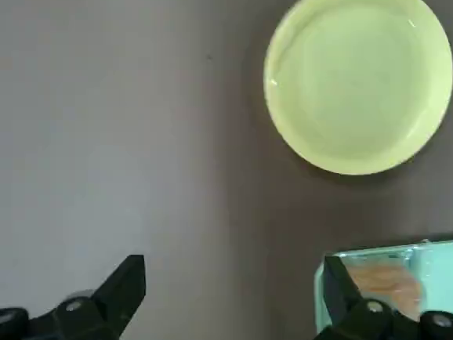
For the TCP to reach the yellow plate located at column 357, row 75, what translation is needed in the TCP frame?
Looks like 112 millimeters to the right, 118 millimeters up and 169 millimeters forward.
